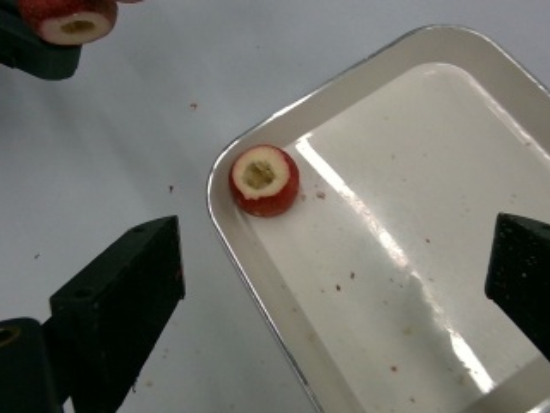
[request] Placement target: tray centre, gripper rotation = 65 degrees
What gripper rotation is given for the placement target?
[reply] 65 degrees
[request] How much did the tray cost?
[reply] The photo doesn't show the tray's price, so I can't tell.
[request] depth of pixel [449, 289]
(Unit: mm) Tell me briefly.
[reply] 149 millimeters or so.
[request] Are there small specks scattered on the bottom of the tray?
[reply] Yes, there are small specks scattered on the bottom of the tray.
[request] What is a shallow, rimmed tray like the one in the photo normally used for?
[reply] Holding or carrying items
